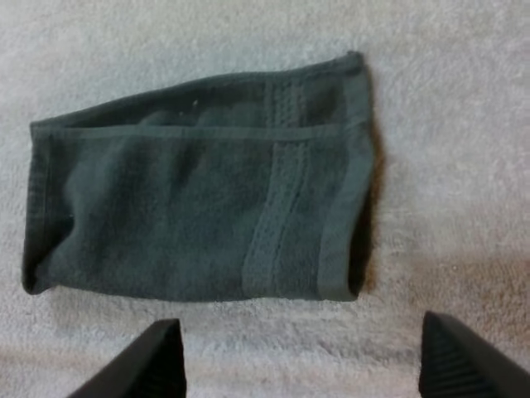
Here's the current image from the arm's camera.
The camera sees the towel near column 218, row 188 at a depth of 13 inches.
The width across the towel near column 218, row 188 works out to 6 inches.
